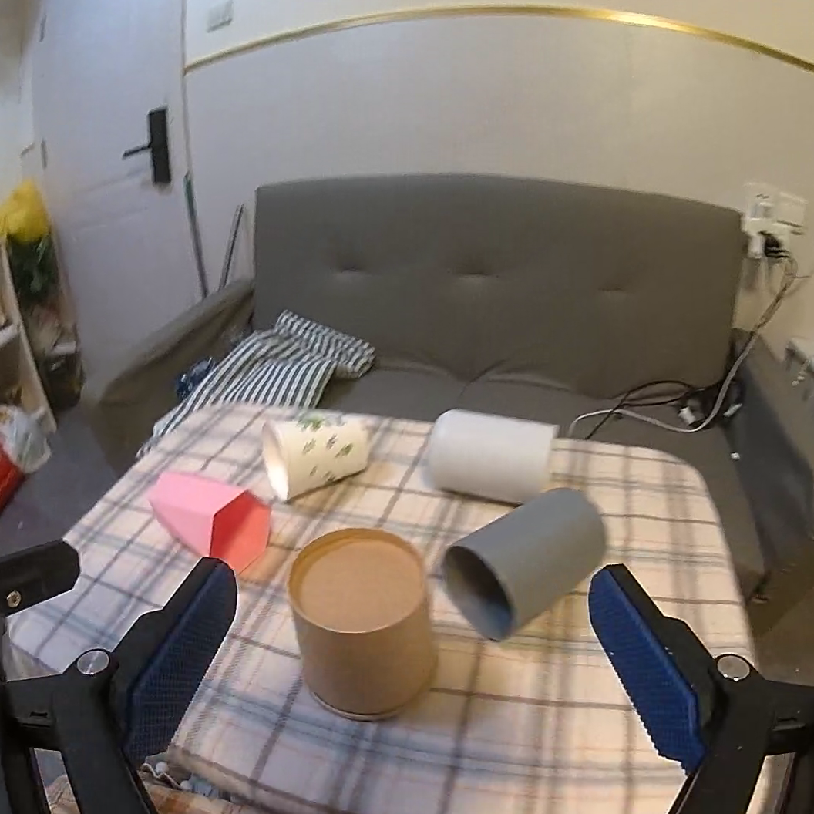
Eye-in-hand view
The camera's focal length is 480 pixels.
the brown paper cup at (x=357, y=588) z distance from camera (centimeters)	23.4
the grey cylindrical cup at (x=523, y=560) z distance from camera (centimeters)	26.9
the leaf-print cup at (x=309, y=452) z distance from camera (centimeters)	38.9
